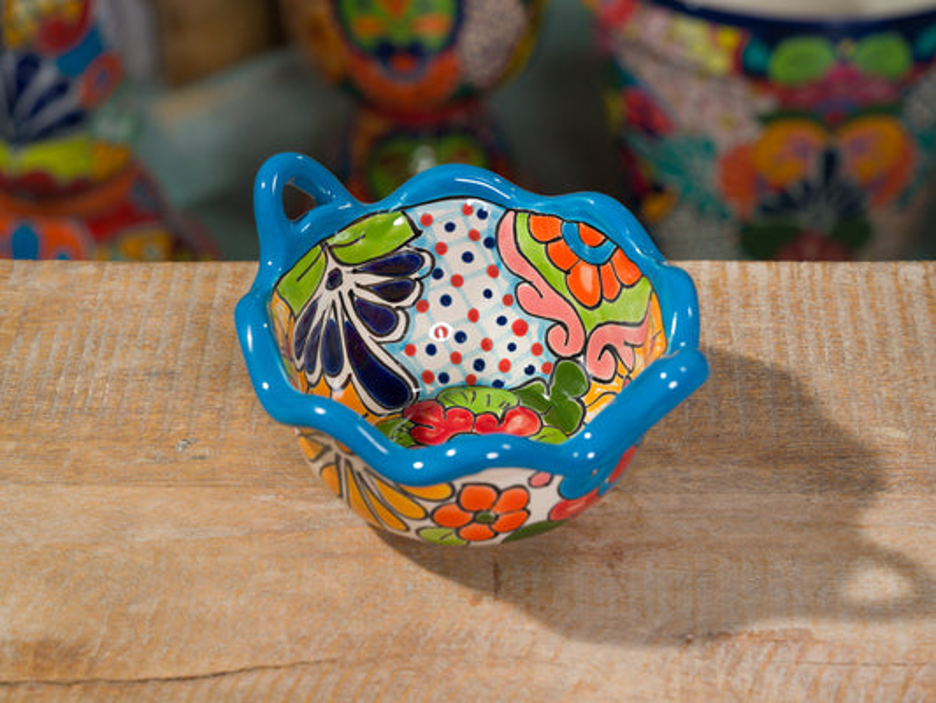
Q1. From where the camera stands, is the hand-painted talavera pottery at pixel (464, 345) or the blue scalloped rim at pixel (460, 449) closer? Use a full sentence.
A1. Of the hand-painted talavera pottery at pixel (464, 345) and the blue scalloped rim at pixel (460, 449), the shallower in depth is the blue scalloped rim.

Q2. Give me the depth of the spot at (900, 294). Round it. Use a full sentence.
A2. The estimated depth of the spot at (900, 294) from the camera is 70 cm.

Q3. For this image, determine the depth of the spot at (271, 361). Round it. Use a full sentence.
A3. The spot at (271, 361) sits 57 cm from the camera.

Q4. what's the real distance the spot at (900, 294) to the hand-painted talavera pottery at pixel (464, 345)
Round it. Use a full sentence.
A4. The distance from the spot at (900, 294) to the hand-painted talavera pottery at pixel (464, 345) is 17 cm.

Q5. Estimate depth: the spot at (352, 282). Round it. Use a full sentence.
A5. The spot at (352, 282) sits 65 cm from the camera.

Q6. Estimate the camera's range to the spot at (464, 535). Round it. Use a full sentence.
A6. From where the picture was taken, the spot at (464, 535) is about 58 cm away.

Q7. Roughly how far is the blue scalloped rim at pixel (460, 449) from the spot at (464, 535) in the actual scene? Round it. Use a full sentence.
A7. The real-world distance between the blue scalloped rim at pixel (460, 449) and the spot at (464, 535) is approximately 5 cm.

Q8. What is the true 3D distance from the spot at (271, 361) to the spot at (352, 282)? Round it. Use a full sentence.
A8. The spot at (352, 282) lies at a distance from the spot at (271, 361) of about 9 cm.

